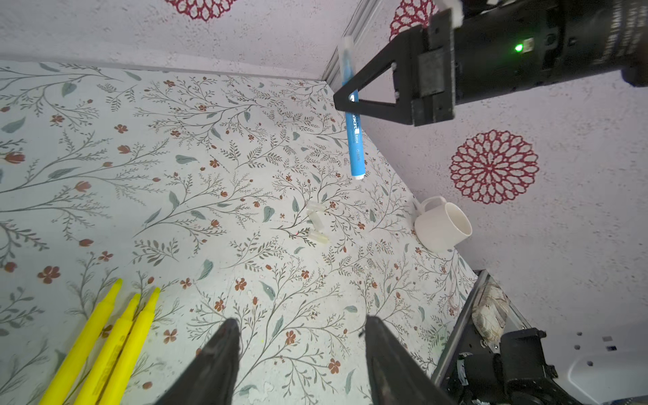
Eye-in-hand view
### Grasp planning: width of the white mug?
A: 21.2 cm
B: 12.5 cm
B

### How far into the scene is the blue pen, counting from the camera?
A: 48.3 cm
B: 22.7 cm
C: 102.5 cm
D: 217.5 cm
B

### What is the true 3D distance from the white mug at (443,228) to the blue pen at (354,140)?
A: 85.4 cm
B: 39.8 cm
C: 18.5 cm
B

